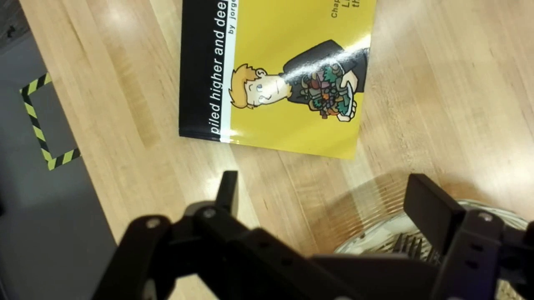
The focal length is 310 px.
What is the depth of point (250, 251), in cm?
8.6
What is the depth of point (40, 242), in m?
1.845
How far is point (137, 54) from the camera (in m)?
0.359
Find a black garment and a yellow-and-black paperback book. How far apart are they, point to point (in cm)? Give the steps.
Black garment: pixel (327, 51), depth: about 28.5 cm
Yellow-and-black paperback book: pixel (273, 61), depth: about 30.0 cm
Difference across the image: about 5.0 cm
Depth difference = 30.0 - 28.5 = 1.5 cm
Total distance = sqrt(difference across the image^2 + depth difference^2) = sqrt(5.0^2 + 1.5^2) = 5.2 cm
